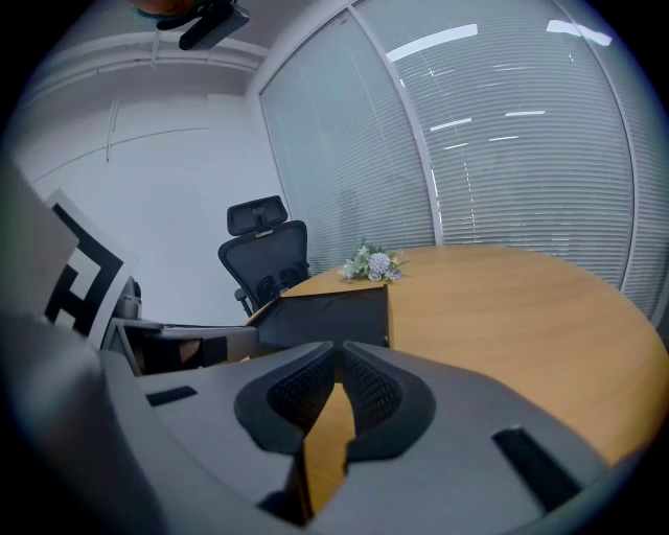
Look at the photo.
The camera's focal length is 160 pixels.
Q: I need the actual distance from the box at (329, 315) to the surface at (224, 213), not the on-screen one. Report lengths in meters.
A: Best guess: 1.319 m.
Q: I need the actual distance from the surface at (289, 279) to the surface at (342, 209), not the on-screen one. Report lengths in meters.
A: Best guess: 0.543 m.
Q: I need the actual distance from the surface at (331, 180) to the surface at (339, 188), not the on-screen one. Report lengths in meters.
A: Best guess: 0.078 m.
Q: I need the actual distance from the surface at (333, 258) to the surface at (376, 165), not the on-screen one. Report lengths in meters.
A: Best guess: 0.683 m.
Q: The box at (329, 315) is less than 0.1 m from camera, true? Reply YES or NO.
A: NO
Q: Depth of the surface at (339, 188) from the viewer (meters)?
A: Roughly 0.910 m.
